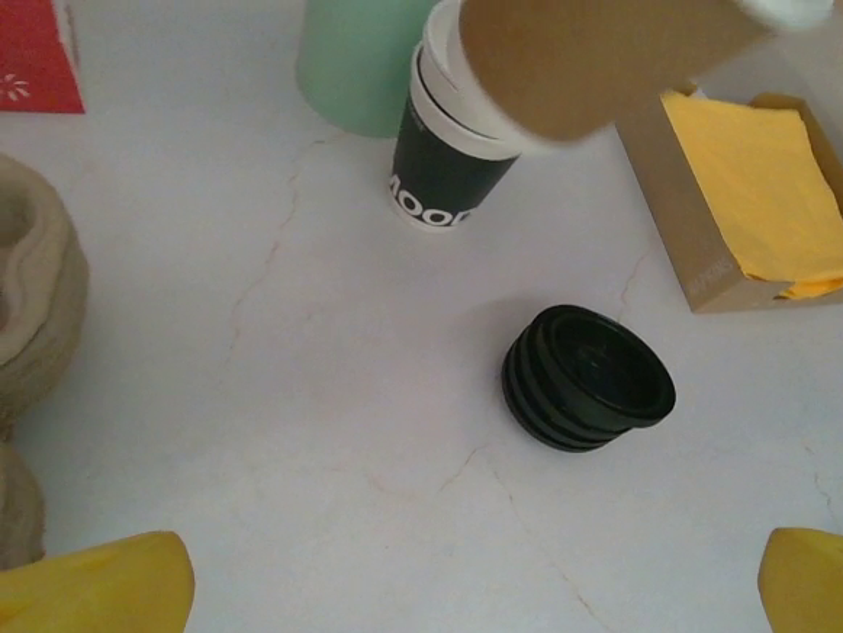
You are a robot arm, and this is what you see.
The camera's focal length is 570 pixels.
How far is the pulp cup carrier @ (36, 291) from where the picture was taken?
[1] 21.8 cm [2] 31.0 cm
1
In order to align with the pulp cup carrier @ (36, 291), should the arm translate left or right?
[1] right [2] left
2
